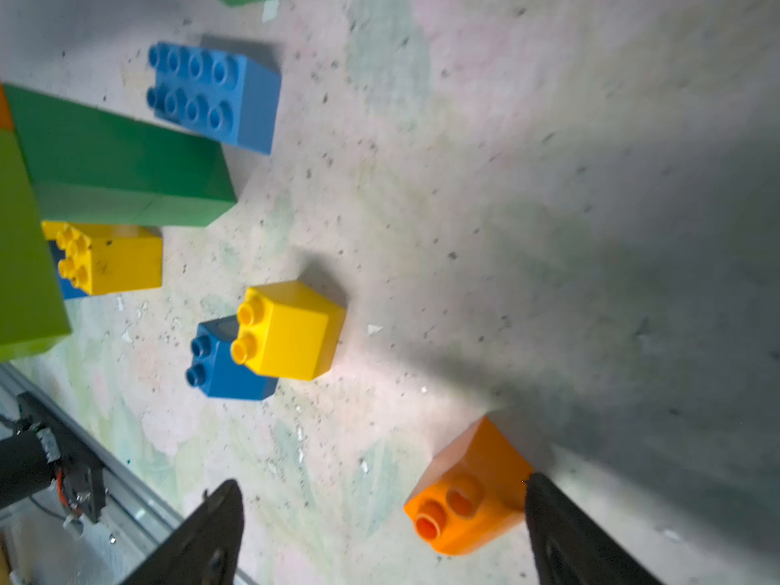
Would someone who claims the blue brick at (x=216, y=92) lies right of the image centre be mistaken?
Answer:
yes
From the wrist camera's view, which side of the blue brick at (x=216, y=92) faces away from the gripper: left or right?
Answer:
left
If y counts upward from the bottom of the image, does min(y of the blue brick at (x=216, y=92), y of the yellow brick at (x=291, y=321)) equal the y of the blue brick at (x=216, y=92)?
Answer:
no
